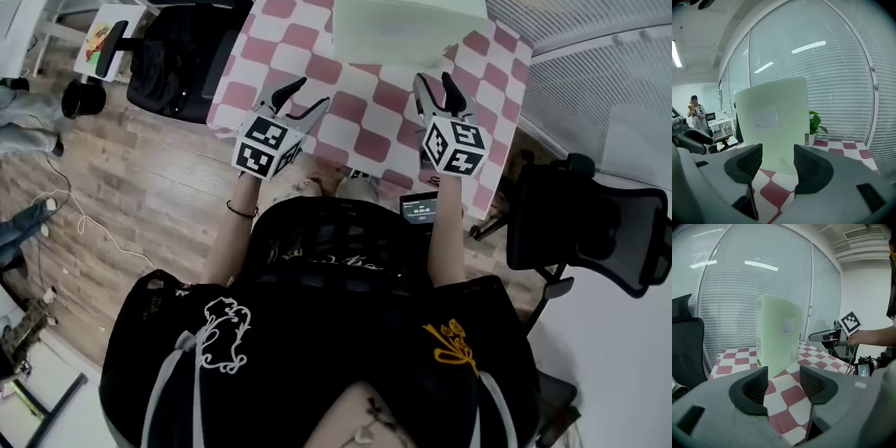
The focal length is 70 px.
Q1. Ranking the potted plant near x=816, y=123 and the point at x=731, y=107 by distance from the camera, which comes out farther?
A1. point at x=731, y=107

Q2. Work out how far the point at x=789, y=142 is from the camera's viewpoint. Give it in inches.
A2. 7.2

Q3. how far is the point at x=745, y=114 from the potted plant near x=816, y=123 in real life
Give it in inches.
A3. 13.7

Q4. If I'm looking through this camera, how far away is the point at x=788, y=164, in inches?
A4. 7.7

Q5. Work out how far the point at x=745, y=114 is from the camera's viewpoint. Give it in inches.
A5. 8.0

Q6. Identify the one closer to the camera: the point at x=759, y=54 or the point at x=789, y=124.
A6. point at x=789, y=124

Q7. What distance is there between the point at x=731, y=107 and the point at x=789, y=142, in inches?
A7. 68.2

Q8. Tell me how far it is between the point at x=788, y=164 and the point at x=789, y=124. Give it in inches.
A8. 5.9

